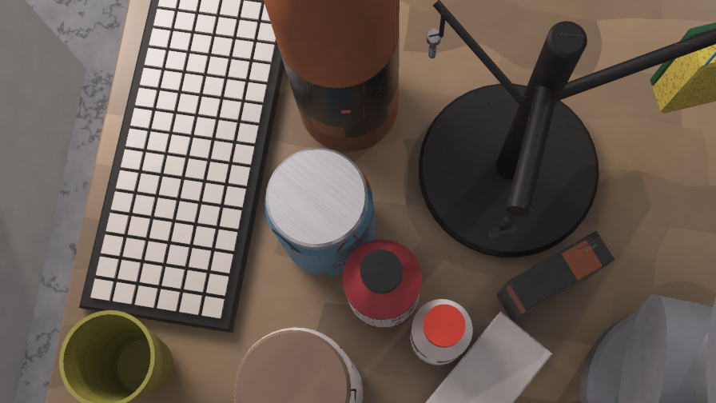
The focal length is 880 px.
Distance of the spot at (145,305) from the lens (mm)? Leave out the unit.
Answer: 727
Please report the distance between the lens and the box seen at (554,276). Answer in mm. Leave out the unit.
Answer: 652
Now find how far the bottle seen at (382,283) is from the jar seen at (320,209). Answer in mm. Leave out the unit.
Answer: 69
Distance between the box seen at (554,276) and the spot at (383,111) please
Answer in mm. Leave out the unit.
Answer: 187
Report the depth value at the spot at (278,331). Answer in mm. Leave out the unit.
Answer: 601
